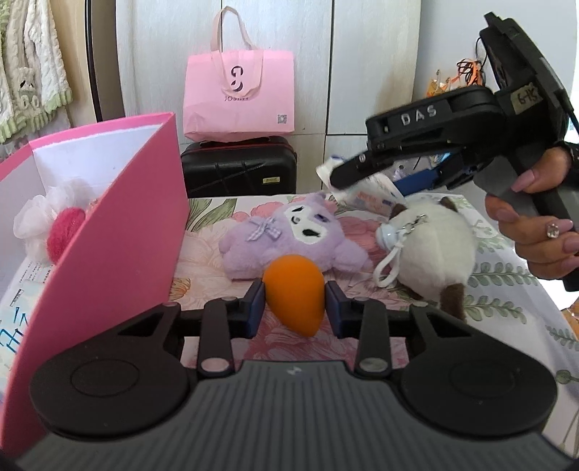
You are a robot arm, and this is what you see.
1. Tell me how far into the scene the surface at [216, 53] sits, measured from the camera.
about 65.0 cm
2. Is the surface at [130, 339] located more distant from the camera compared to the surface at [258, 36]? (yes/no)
no
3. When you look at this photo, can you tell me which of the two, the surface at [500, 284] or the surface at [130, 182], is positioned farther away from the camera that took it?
the surface at [500, 284]
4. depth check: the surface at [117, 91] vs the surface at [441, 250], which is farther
the surface at [117, 91]
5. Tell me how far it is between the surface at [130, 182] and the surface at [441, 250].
about 19.7 cm
